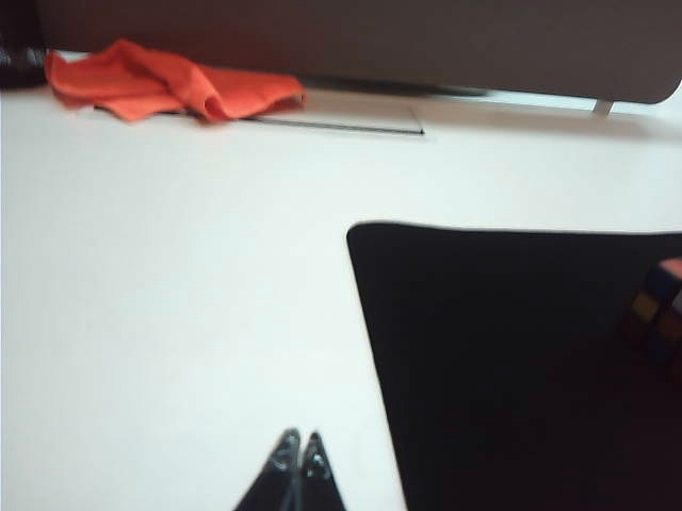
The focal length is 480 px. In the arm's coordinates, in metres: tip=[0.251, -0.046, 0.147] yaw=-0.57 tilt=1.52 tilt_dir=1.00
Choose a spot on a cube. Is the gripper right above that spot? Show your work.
Cube: at (659, 311)
Spot straight below the gripper: below the picture
Gap right in the picture ≈ 0.206 m
Gap up in the picture ≈ 0.179 m
Picture right, in the arm's axes = (cos(yaw), sin(yaw)) = (cos(-0.57), sin(-0.57)) = (0.842, -0.540)
Picture up, in the arm's axes = (-sin(yaw), cos(yaw)) = (0.540, 0.842)
Move = gap right × picture right + gap up × picture up = 0.206 × (0.842, -0.540) + 0.179 × (0.540, 0.842) = (0.270, 0.039) m
Target = tip + move = (0.251, -0.046) + (0.270, 0.039) = (0.521, -0.007) m
Distance to move = √(0.270² + 0.039²) = 0.273 m
Lined up (within 0.02 m)? 0.273 ≥ 0.02, so no
